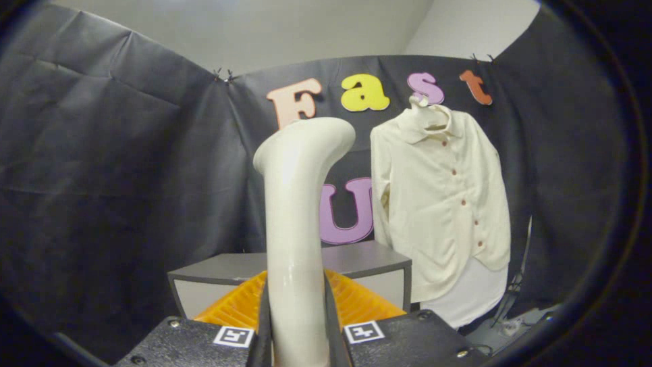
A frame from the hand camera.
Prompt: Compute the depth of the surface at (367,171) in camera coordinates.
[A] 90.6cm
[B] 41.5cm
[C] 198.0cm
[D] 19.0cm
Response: [A] 90.6cm

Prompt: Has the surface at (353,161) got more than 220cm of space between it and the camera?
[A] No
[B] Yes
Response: [A] No

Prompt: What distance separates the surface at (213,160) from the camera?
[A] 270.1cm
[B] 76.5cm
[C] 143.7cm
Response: [B] 76.5cm

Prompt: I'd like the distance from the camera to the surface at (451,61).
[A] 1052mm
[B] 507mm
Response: [A] 1052mm

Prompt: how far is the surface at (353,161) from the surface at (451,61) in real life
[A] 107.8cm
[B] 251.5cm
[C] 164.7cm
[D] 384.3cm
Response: [A] 107.8cm

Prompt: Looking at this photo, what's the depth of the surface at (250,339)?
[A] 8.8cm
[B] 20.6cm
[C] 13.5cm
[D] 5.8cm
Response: [D] 5.8cm

